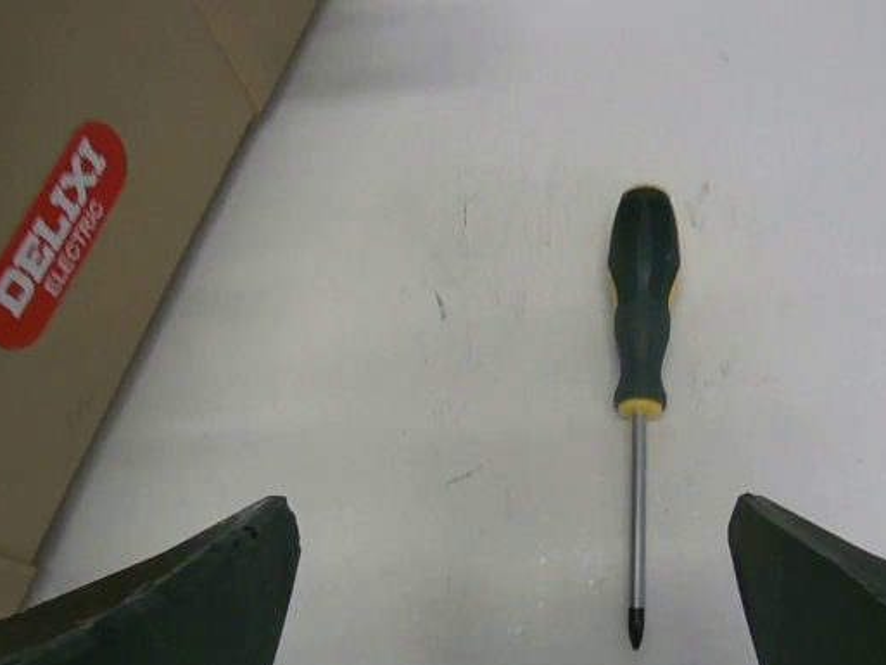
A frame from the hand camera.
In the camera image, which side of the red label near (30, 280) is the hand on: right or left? right
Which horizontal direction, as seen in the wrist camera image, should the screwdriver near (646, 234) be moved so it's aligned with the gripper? left
